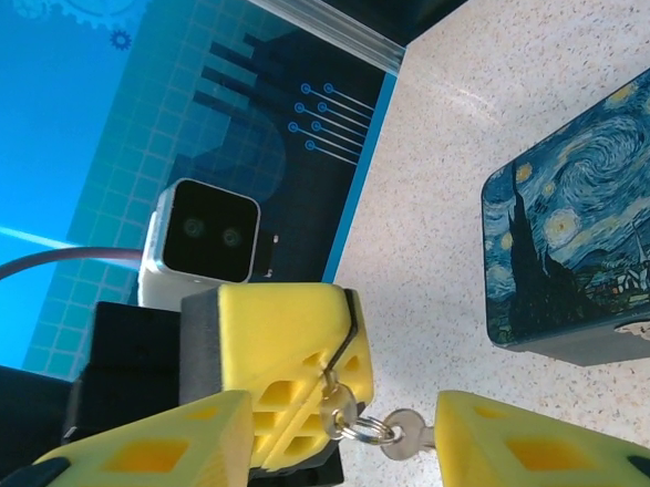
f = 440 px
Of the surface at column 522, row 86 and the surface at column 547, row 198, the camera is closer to the surface at column 547, row 198.
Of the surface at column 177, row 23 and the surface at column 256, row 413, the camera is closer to the surface at column 256, row 413.
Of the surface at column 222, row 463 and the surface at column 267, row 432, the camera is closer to the surface at column 222, row 463.
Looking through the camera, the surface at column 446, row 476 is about 8.4 cm away.
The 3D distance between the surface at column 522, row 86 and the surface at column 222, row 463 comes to 46.1 cm.
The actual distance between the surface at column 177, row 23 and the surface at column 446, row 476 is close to 77.6 cm.
